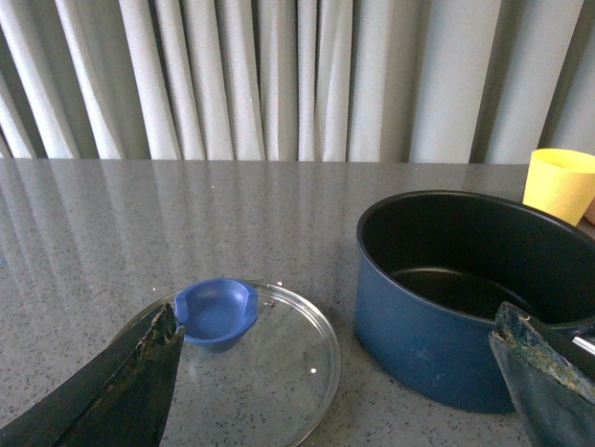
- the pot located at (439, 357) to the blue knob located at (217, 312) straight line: 0.146 meters.
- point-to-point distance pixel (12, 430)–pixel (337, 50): 0.585 meters.
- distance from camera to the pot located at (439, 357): 0.224 meters.
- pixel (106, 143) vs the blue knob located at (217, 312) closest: The blue knob located at (217, 312).
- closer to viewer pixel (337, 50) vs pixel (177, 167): Pixel (337, 50).
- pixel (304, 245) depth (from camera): 0.426 meters.
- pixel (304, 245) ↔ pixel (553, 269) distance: 0.232 meters.
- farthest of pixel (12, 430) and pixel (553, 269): Pixel (553, 269).
